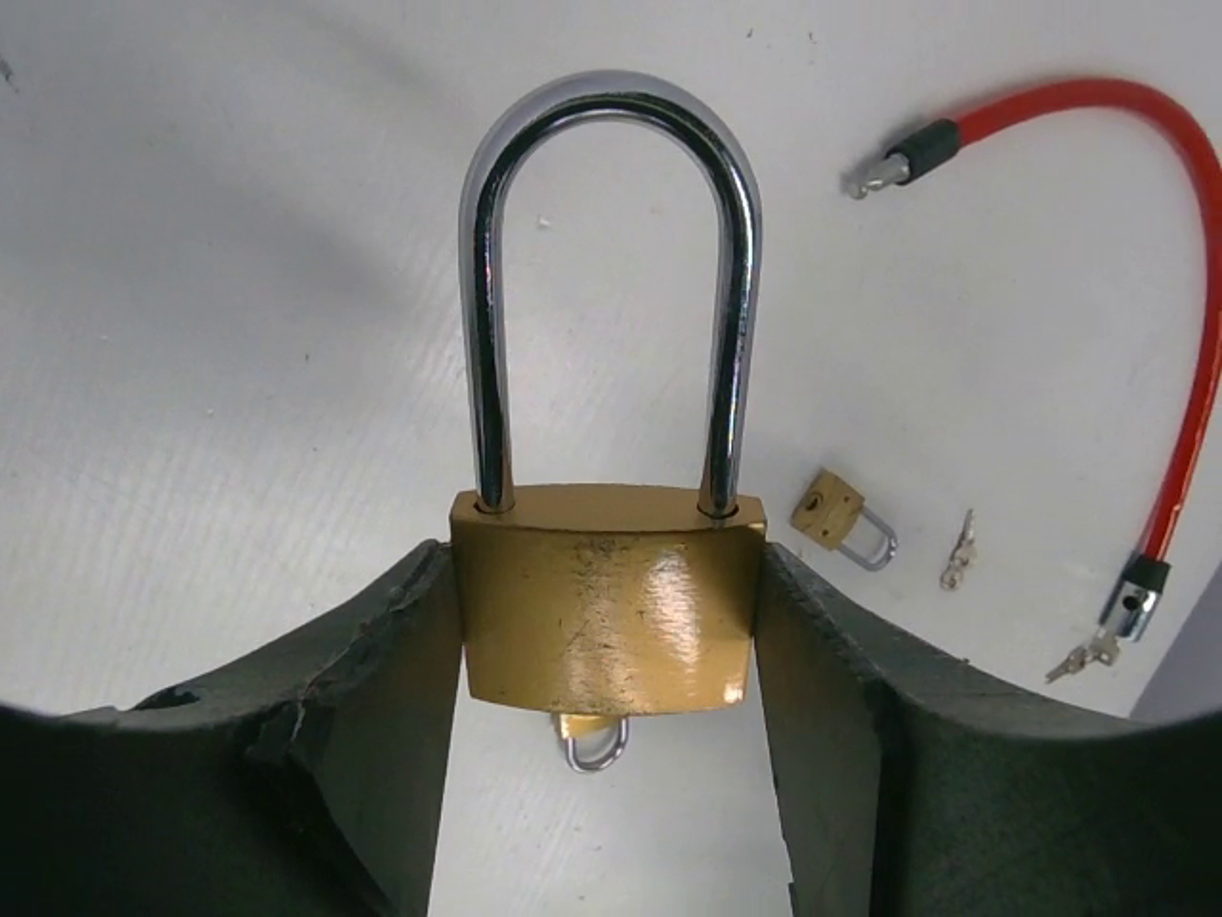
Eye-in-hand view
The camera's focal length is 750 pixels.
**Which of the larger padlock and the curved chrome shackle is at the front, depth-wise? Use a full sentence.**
When the larger padlock and the curved chrome shackle are compared by distance to the camera, the closer is the curved chrome shackle.

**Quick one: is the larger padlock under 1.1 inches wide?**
No

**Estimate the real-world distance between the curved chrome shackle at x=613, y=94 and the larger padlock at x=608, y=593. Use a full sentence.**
distance from the curved chrome shackle at x=613, y=94 to the larger padlock at x=608, y=593 is roughly 3.2 inches

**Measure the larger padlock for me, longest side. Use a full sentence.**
The longest side of the larger padlock is approximately 4.4 inches.

